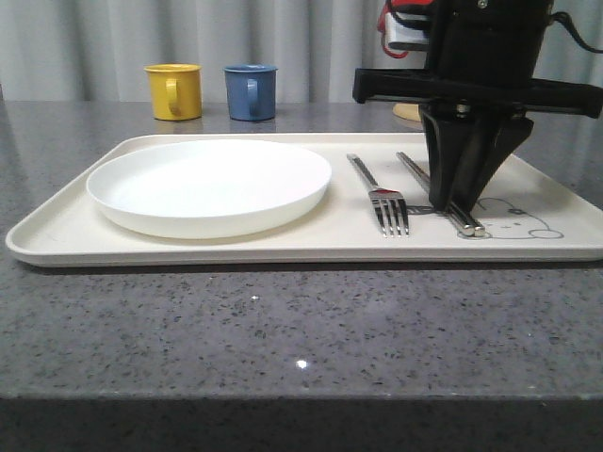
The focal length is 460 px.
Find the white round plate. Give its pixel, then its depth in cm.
(129, 190), 37.6 cm
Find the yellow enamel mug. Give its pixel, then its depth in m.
(174, 88), 0.606 m
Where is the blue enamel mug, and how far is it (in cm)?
(251, 88), 60.0 cm
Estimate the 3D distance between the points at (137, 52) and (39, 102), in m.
0.190
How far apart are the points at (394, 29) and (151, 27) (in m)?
0.522
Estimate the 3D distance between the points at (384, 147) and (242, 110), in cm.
22.5
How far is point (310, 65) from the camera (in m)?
0.808
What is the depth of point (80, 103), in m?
0.787
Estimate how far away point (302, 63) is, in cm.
75.3
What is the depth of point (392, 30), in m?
0.351
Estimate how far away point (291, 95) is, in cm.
76.6
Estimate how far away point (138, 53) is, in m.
0.743
